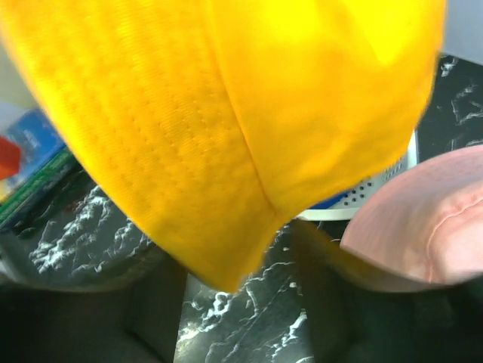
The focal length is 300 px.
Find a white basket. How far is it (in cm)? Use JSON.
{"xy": [343, 211], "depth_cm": 32.8}
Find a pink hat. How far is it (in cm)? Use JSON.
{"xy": [418, 228], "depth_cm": 17.7}
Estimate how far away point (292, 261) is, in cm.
40.5
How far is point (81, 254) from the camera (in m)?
0.49
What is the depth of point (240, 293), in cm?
40.5
